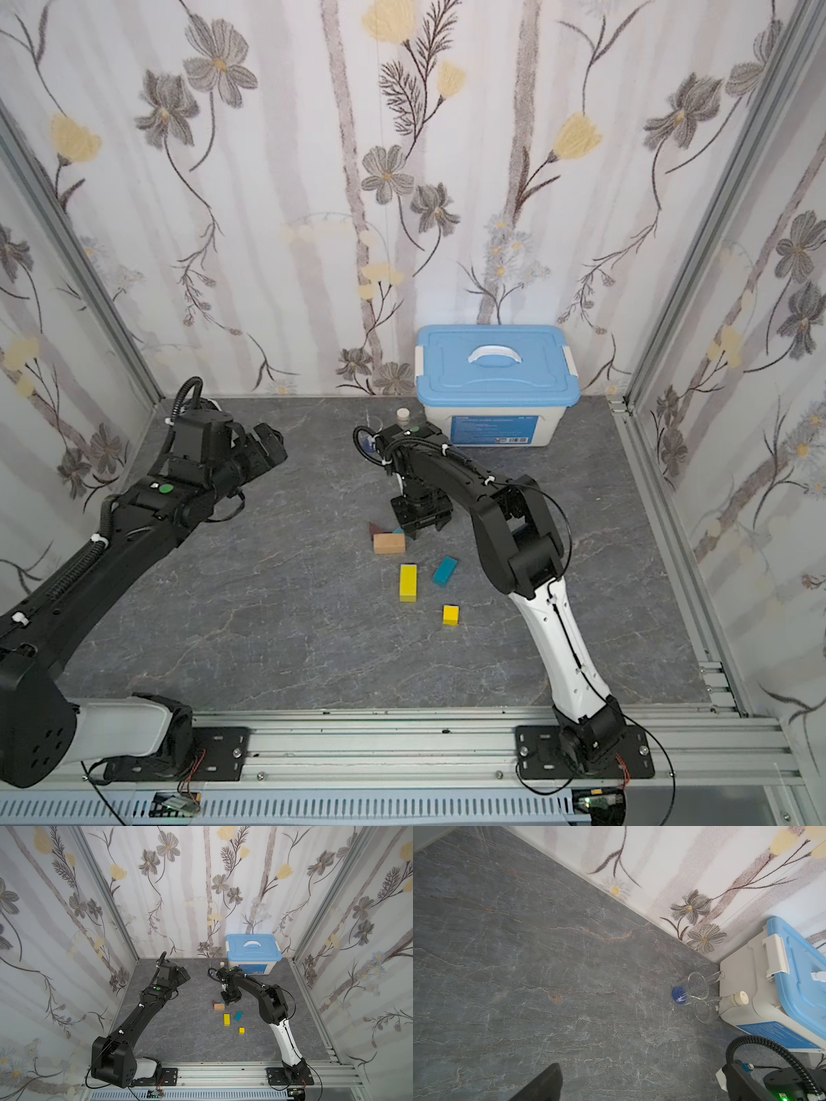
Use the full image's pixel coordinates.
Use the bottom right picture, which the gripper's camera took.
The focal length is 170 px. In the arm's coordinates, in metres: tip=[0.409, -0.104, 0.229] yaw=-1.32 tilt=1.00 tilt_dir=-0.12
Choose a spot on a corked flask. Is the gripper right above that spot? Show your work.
Corked flask: at (734, 1000)
Going straight down, the gripper lands at: (574, 1066)
Gap right in the image ≈ 0.278 m
Gap up in the image ≈ 0.113 m
Image right, in the arm's axes = (cos(yaw), sin(yaw)) = (cos(-1.32), sin(-1.32)) = (0.248, -0.969)
Image up, in the arm's axes = (-sin(yaw), cos(yaw)) = (0.969, 0.248)
Move = gap right · image right + gap up · image up = 0.278 · (0.248, -0.969) + 0.113 · (0.969, 0.248) = (0.178, -0.241) m
New position = tip + move = (0.409, -0.104) + (0.178, -0.241) = (0.587, -0.345) m
Distance to move = √(0.178² + (-0.241)²) = 0.300 m
Lined up (within 0.02 m)? 0.300 ≥ 0.02, so no
